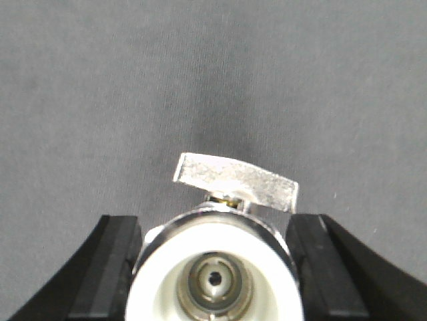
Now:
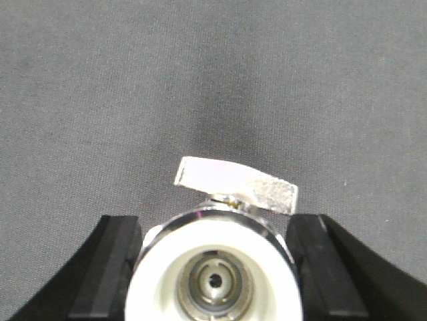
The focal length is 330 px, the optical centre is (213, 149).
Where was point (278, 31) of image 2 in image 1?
[271, 53]
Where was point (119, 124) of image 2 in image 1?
[121, 139]
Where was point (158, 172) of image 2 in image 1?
[157, 184]
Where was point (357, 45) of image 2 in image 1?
[345, 66]
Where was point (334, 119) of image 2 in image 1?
[324, 135]
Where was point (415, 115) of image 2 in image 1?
[401, 131]
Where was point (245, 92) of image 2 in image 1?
[240, 109]
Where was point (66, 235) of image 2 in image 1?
[68, 245]
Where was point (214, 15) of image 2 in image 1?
[211, 37]
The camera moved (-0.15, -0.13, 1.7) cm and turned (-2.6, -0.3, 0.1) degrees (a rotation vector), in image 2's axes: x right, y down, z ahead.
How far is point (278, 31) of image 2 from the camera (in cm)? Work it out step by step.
In image 1: (271, 53)
Lens distortion: small
Without the rotation = (271, 53) rotated by (2.6, 0.3, -0.1) degrees = (273, 36)
Disparity in x = 273 - 278 = -5 px, too small to triangulate
Depth ≈ 34.6 cm
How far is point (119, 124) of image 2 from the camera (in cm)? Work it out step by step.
In image 1: (121, 139)
Lens distortion: small
Without the rotation = (121, 139) rotated by (2.6, 0.3, -0.1) degrees = (123, 124)
Disparity in x = 123 - 119 = 4 px, too small to triangulate
Depth ≈ 32.0 cm
